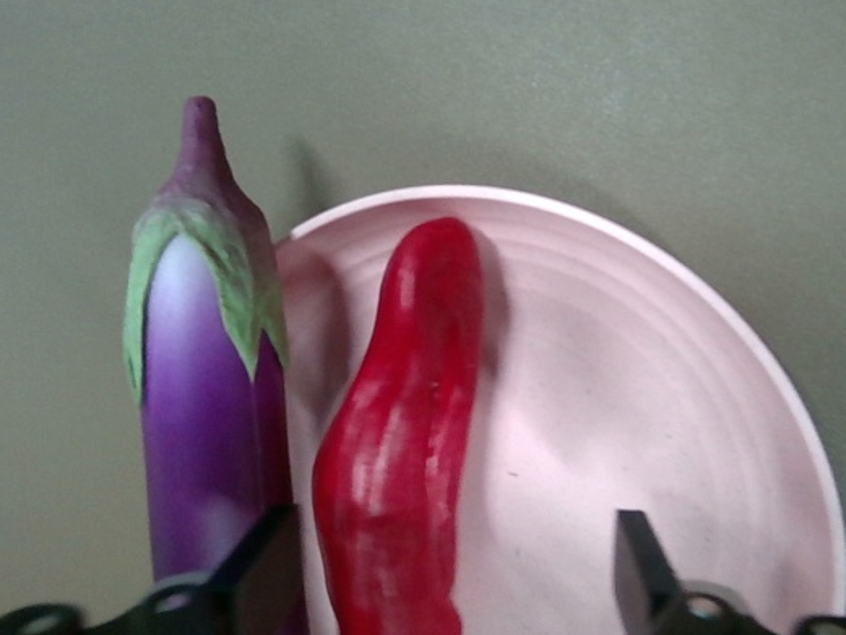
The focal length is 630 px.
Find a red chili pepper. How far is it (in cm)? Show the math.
Location: (388, 462)
Opposite edges: (319, 449), (463, 458)
Size in the image = √((463 - 319)² + (458 - 449)²) = 144 px
True size ≈ 3.7 cm
Depth = focal length · true size / size in the image = 630 · 3.7 / 144 = 16.2 cm
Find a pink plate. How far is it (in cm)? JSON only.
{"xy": [630, 397], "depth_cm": 17.7}
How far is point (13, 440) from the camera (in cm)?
25.8
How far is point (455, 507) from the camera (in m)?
0.170
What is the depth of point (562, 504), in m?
0.189
